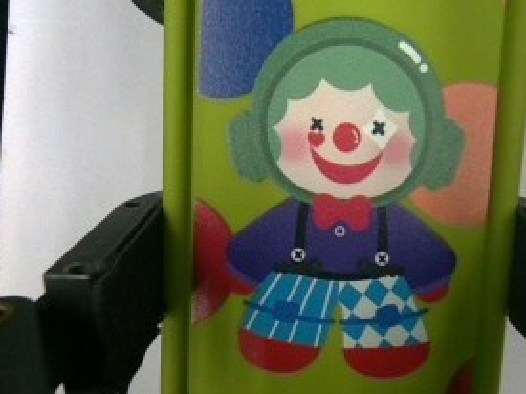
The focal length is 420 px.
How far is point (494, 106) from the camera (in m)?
0.074
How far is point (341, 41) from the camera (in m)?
0.073
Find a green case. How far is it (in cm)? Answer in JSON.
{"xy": [349, 69], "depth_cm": 7.4}
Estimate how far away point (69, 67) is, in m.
0.159
